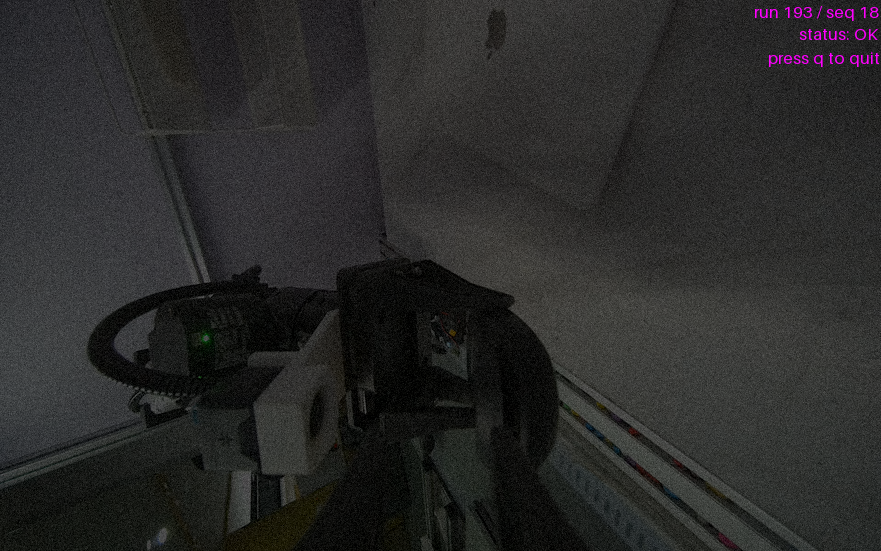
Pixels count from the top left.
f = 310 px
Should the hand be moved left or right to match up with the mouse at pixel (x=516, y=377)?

right

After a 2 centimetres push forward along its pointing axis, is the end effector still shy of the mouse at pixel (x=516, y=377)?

yes

